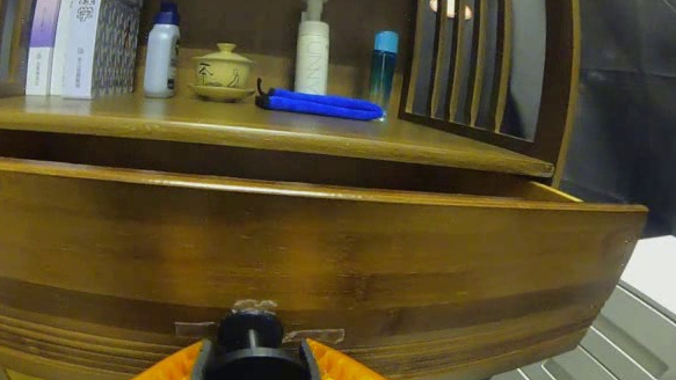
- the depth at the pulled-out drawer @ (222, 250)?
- 13.1 centimeters.
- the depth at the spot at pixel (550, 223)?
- 17.2 centimeters.
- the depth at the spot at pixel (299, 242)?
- 13.8 centimeters.
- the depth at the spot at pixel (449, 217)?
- 15.2 centimeters.
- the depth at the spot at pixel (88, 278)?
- 12.0 centimeters.
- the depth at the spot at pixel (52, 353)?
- 12.3 centimeters.
